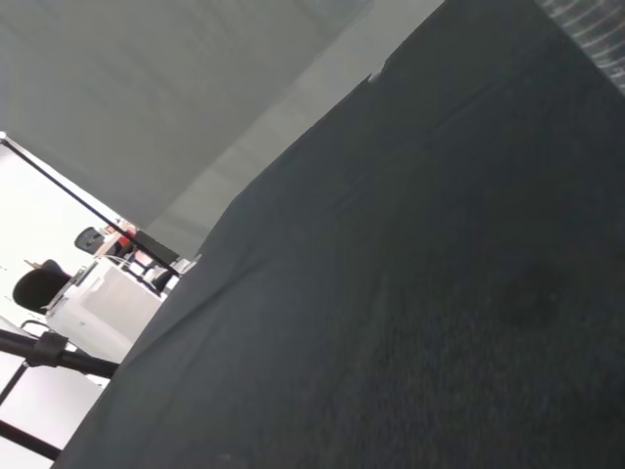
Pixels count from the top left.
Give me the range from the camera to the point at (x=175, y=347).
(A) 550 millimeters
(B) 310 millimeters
A
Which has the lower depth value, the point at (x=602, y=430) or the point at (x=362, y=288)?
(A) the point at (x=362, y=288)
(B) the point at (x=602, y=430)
B
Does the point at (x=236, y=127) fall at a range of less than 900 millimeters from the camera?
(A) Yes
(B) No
B
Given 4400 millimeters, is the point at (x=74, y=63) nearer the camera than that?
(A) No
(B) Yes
B
